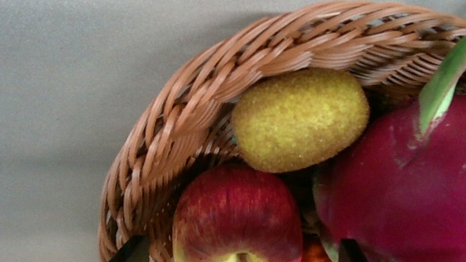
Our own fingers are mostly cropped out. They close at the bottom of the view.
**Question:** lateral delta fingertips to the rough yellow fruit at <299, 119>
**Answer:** 2.5 centimetres to the right, more or less.

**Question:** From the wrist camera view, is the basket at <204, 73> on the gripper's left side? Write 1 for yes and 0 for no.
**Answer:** 1

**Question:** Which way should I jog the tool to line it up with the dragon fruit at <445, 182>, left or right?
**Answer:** I'm going with right.

